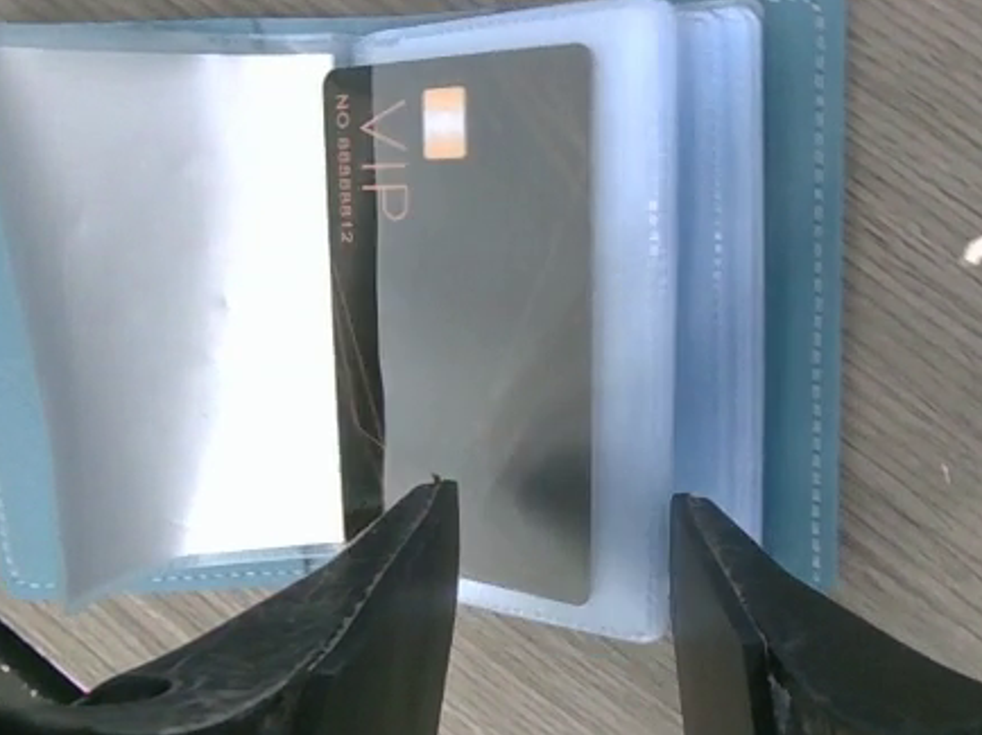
In this image, should the gripper shift left or right to widen the gap between itself and the sleeve at [639, 197]?
Answer: left
Would a person carrying the sleeve at [639, 197] over to the holder at [797, 265] have to move it toward the right or the left side of the photo?
Answer: right
Seen in this image, does the gripper lie right or left of the card at [492, 310]?
Answer: right
